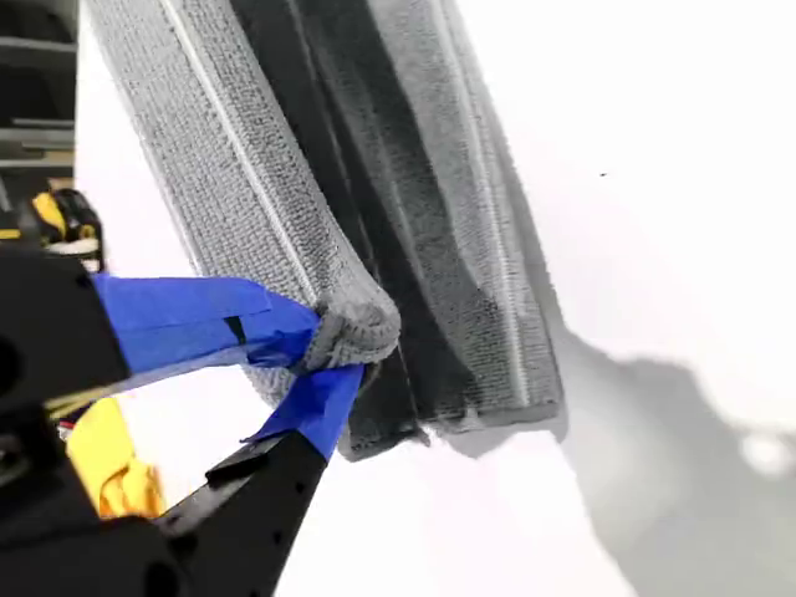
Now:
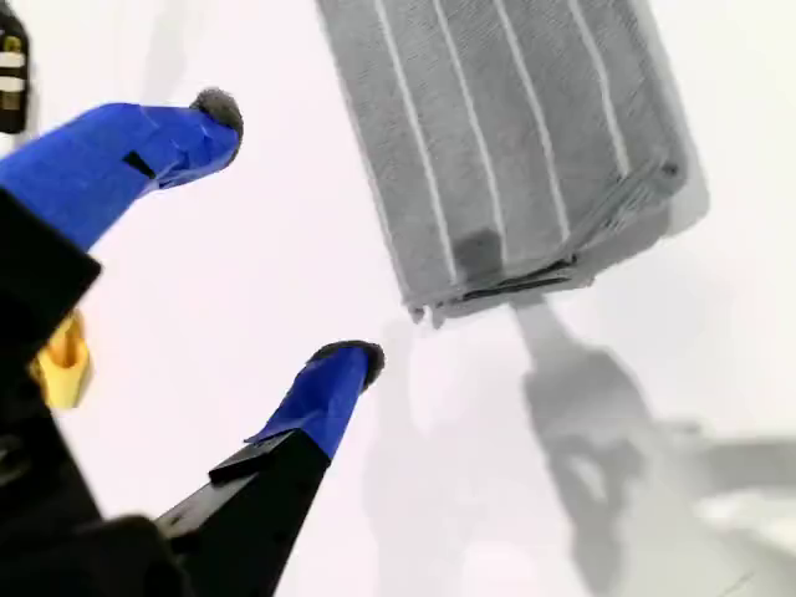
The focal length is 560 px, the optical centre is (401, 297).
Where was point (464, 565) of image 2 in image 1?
out of view
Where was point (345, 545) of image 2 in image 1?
out of view
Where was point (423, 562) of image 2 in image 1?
out of view
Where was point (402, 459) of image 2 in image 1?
out of view
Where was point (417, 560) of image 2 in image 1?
out of view
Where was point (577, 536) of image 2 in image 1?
out of view
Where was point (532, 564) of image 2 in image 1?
out of view
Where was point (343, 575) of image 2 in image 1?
out of view
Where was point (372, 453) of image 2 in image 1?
out of view
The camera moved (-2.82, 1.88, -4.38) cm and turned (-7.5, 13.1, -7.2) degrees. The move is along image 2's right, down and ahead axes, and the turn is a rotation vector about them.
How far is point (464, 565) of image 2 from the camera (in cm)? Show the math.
Match in image 1: out of view, so can't triangulate
Estimated depth ≈ 24.1 cm
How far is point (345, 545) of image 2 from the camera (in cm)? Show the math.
Match in image 1: out of view, so can't triangulate
Estimated depth ≈ 28.4 cm
